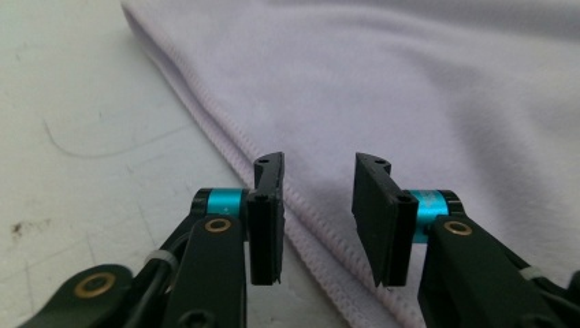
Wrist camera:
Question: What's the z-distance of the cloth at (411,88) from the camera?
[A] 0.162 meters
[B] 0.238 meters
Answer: A

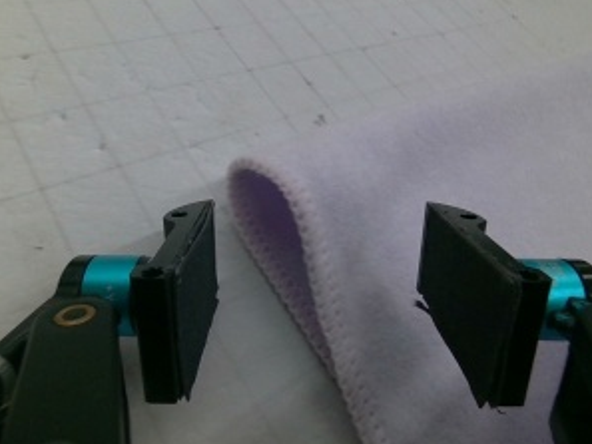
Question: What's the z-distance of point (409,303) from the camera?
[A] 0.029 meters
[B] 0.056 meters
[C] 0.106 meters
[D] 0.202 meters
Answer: C

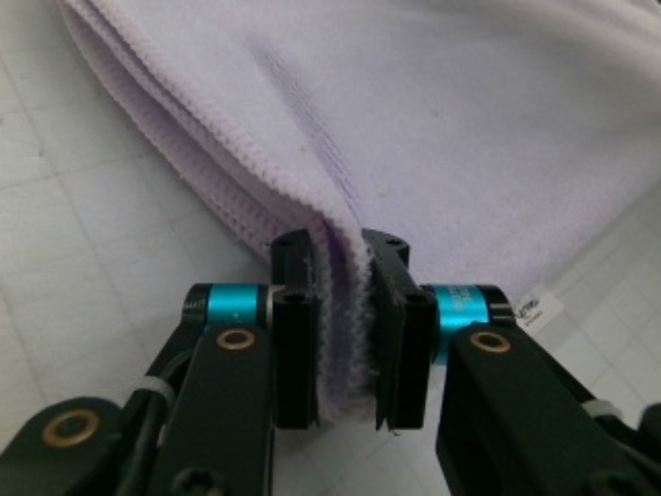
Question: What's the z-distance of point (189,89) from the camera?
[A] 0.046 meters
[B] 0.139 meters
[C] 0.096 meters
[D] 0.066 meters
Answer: C

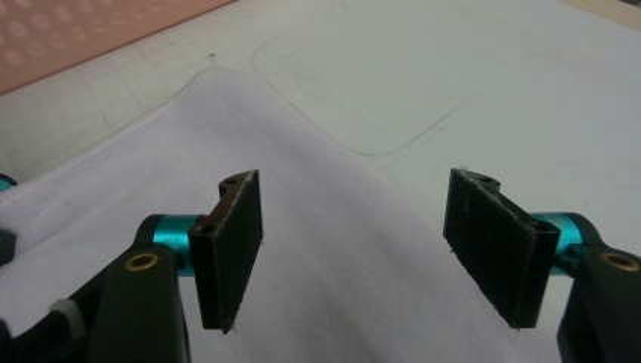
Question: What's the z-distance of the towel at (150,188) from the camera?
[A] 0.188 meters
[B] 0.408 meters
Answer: A

